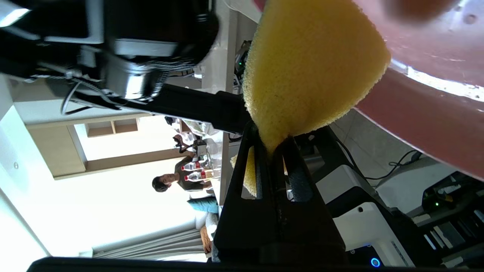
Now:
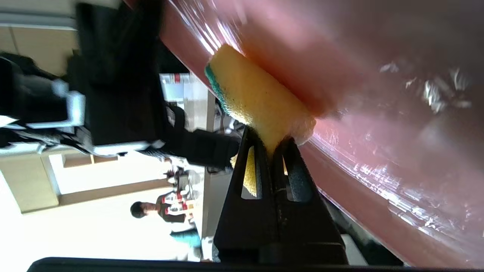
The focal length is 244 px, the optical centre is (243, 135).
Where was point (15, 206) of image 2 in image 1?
[47, 171]
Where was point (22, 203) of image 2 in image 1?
[53, 169]
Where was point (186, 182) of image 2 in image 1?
[204, 151]
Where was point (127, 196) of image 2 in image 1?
[148, 164]
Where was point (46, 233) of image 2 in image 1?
[76, 196]
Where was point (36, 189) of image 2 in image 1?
[64, 156]
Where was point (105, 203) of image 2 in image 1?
[127, 170]
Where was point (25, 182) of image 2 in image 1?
[55, 149]
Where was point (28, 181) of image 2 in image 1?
[57, 148]
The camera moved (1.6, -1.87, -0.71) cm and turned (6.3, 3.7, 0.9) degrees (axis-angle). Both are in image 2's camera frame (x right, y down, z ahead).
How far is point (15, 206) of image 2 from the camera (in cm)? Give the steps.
Same point in image 1: (47, 171)
Lens distortion: small
With the camera's turn undone = (47, 171) rotated by (-6.3, -3.7, -0.9) degrees = (15, 205)
Disparity in y = 205 − 206 = -1 px, too small to triangulate
Depth by eye ≈ 296.5 cm
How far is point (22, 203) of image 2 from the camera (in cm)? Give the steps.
Same point in image 1: (53, 169)
Lens distortion: small
With the camera's turn undone = (53, 169) rotated by (-6.3, -3.7, -0.9) degrees = (22, 203)
Disparity in x = 22 − 22 = 0 px, too small to triangulate
Depth by eye ≈ 301.6 cm
